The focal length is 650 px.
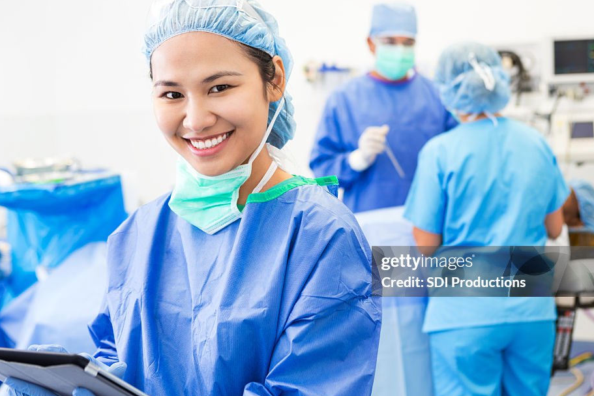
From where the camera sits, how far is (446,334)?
1852 millimetres

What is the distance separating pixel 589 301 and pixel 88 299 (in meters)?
1.71

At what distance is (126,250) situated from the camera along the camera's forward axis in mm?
1162

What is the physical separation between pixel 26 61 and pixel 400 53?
7.86 ft

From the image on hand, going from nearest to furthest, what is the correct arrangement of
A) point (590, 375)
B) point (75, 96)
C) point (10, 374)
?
point (10, 374) → point (590, 375) → point (75, 96)

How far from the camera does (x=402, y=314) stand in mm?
1962

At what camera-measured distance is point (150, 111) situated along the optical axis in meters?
3.87

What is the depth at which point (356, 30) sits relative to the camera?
3.64 m

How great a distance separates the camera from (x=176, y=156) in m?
3.72

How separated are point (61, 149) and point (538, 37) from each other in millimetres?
2865

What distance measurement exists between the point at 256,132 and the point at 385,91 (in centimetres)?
155

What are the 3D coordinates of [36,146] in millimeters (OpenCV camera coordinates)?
(-1547, -307, 3861)

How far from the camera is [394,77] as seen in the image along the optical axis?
247 cm

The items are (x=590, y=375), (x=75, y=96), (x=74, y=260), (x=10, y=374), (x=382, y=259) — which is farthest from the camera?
(x=75, y=96)

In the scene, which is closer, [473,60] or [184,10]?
[184,10]

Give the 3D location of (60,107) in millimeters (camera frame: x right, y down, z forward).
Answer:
(-1452, -552, 3978)

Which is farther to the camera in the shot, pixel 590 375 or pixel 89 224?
pixel 590 375

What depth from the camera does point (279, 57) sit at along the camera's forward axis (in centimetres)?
108

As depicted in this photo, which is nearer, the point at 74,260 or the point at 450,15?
the point at 74,260

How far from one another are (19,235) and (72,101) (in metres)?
1.88

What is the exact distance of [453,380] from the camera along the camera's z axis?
185 cm

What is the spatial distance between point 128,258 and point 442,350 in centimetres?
107

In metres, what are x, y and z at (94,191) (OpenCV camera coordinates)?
(-0.68, -0.02, 2.18)
